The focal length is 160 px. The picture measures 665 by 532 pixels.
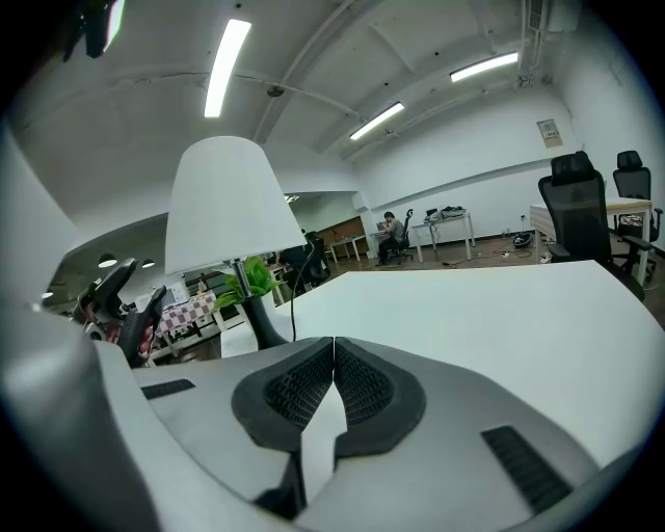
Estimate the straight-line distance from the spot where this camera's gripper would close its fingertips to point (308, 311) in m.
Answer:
0.399

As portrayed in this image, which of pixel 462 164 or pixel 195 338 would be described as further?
pixel 462 164

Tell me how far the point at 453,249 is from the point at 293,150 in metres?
4.384

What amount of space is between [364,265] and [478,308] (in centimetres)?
388.1

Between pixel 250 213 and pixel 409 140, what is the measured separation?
468.2 cm

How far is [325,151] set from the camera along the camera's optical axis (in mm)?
3765

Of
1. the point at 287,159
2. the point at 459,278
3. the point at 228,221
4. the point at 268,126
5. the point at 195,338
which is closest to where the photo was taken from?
the point at 228,221

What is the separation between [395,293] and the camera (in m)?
0.438

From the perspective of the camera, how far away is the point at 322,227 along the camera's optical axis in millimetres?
6004

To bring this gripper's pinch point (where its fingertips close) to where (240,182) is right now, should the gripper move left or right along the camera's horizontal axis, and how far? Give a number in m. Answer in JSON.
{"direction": "left", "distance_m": 0.115}

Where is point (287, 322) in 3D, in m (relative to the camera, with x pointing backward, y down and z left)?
(-0.437, 0.182, 0.138)

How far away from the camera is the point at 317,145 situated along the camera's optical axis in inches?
146.23

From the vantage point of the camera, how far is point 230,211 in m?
0.163

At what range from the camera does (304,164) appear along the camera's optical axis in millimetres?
3575

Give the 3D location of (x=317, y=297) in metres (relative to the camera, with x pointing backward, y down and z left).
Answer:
(-0.581, 0.138, 0.063)

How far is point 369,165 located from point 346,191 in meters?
1.031

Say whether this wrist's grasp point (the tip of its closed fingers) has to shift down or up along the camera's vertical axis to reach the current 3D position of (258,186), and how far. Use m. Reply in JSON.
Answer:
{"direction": "up", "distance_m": 0.155}

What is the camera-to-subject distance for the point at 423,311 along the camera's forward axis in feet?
1.026

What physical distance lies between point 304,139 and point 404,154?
2554mm

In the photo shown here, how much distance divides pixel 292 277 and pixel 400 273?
2459 millimetres

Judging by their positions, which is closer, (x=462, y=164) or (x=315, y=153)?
(x=462, y=164)

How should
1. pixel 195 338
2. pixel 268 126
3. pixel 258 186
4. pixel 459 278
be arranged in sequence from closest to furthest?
1. pixel 258 186
2. pixel 459 278
3. pixel 195 338
4. pixel 268 126

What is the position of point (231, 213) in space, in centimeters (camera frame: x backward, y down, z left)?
(-16.4, -5.6, 12.2)

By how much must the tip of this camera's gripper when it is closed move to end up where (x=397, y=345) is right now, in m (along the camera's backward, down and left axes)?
(-0.138, 0.095, -0.117)

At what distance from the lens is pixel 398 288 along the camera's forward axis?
1.534 ft

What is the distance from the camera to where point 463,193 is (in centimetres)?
285.8

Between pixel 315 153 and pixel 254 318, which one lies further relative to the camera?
pixel 315 153
